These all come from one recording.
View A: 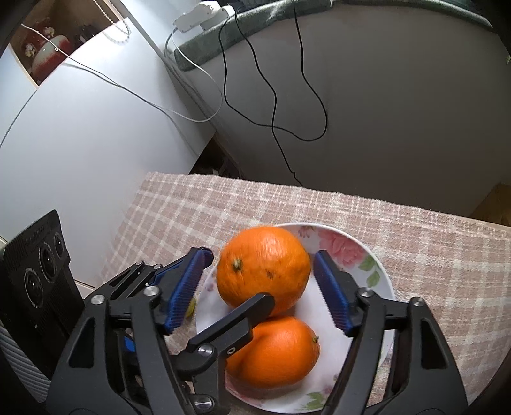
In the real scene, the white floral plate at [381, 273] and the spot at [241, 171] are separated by 29 inches, point to point.
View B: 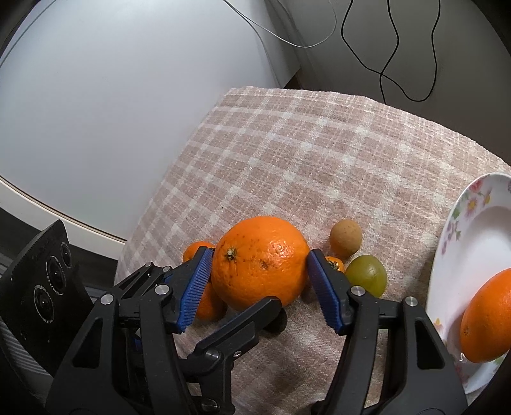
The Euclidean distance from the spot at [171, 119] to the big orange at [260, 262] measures 12 inches.
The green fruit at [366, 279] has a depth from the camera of 4 inches.
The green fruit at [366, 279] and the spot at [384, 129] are 6 inches apart.
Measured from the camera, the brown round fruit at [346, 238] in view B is 5 inches away.
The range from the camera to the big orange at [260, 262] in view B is 5 inches.
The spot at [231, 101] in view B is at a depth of 12 inches.
